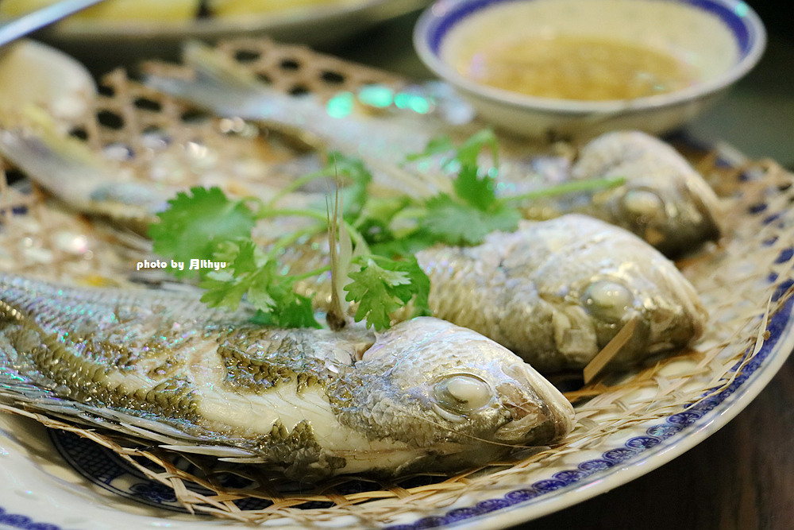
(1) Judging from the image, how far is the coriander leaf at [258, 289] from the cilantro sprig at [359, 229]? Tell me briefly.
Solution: approx 36 mm
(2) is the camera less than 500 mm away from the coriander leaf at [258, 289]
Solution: yep
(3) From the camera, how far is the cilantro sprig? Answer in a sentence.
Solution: Its depth is about 237 mm.
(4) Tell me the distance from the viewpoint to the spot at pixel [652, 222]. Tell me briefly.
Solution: 248 mm, roughly.
